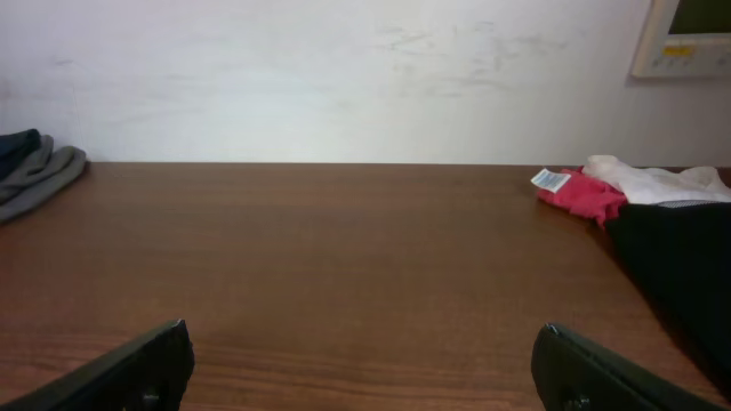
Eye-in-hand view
Query: Is it the case that the wall panel at (685, 34) lies farther from the camera than point (519, 344)?
Result: Yes.
Query: Is it the case that point (263, 319) lies farther from the camera than point (251, 111)?
Result: No.
Query: Is it the case that point (583, 109) lies farther from the camera than point (251, 288)?
Result: Yes.
